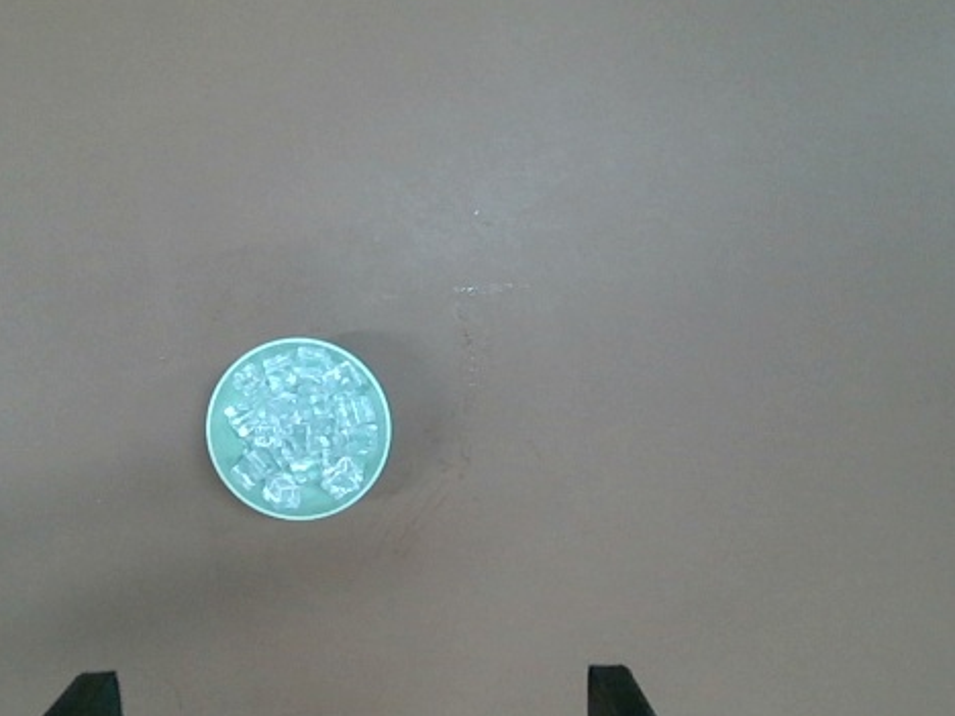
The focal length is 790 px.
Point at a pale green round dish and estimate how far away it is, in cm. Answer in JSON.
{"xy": [315, 504], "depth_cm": 59.4}
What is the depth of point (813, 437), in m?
0.641
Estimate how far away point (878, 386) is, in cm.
63.7
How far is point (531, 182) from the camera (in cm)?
61.2
